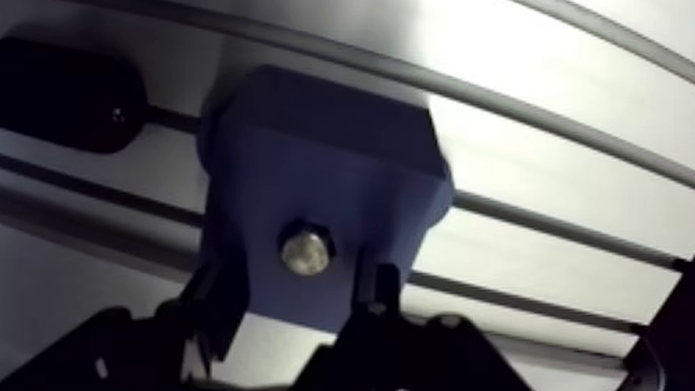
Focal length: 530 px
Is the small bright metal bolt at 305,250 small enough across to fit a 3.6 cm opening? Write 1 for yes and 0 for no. 1
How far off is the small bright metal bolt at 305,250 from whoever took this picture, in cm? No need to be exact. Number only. 18
